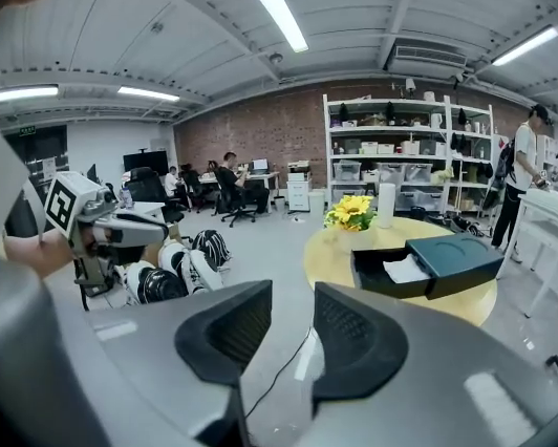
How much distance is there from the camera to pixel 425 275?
10.42 inches

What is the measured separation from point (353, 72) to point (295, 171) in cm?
221.0

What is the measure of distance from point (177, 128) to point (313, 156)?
438.4 centimetres

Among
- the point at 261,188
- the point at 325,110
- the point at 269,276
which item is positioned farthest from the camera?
the point at 261,188

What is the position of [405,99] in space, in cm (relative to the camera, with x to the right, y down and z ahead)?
(203.4, -197.3, 163.7)

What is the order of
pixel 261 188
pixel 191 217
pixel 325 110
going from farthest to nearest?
pixel 191 217, pixel 261 188, pixel 325 110

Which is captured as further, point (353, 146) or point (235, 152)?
point (235, 152)

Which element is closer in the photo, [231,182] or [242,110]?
[231,182]

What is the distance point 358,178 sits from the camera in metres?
2.192

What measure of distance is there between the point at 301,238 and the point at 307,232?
0.645ft

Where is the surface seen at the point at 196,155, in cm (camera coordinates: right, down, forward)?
(-241.7, -190.1, 409.5)

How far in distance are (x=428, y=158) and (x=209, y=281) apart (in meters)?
3.458

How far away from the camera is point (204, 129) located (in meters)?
3.700

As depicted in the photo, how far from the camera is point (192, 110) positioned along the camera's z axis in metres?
3.529

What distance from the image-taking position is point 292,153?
3079 mm

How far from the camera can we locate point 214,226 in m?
2.809

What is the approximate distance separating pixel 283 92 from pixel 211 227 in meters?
3.039

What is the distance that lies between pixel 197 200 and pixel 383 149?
4.386 metres

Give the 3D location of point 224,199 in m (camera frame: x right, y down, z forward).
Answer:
(-0.906, -0.383, 2.578)

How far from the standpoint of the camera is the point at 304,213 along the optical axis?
289.0 centimetres

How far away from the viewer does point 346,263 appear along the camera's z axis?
0.422 m

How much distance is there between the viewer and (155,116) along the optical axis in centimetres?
328.2

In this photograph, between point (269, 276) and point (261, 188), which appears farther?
point (261, 188)
